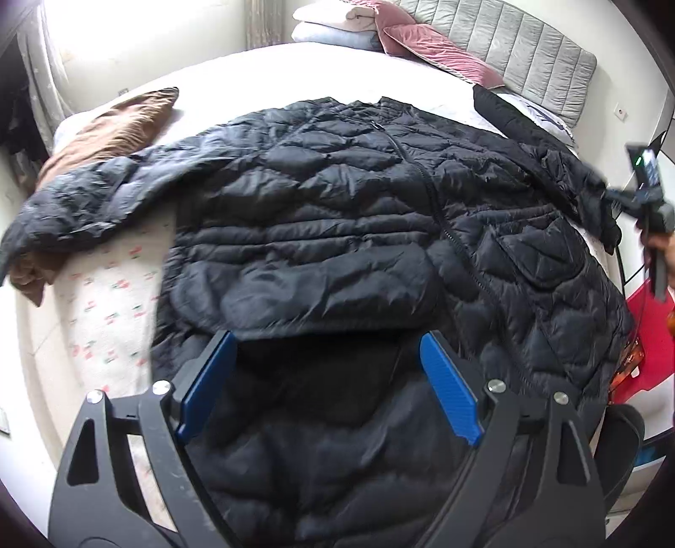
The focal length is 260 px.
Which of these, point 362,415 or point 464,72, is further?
point 464,72

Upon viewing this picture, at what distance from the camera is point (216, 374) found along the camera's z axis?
9.1 cm

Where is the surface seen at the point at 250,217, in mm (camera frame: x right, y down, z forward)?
(-72, -49, 235)

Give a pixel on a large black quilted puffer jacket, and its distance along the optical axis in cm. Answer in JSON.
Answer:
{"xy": [363, 211], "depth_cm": 25.2}

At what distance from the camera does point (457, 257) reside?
0.235 m

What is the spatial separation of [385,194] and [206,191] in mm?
191

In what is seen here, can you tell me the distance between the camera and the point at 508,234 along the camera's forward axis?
250 mm

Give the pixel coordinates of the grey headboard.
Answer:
(532, 59)

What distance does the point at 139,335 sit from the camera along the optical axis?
7.04 inches

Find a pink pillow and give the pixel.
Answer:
[426,42]

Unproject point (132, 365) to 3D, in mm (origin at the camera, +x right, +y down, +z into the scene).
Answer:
(-165, 82, 164)

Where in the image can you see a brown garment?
(110,127)

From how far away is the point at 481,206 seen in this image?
0.278 metres

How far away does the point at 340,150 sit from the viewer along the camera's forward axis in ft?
0.995

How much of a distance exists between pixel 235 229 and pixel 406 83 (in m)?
0.841

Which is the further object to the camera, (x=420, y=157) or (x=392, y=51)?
(x=392, y=51)

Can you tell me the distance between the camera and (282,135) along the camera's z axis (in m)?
0.322

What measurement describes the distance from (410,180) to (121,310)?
0.336 metres

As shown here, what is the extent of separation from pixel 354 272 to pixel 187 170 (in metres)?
0.207

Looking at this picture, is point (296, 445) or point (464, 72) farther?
point (464, 72)

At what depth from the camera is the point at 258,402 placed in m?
0.145
